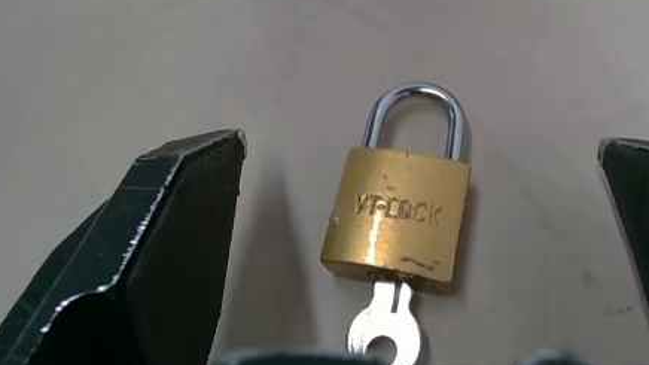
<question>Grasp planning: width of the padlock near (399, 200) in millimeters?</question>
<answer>Around 23 millimeters, I'd say.</answer>
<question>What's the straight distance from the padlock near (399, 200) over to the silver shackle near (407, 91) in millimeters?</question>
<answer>approx 31 millimeters</answer>
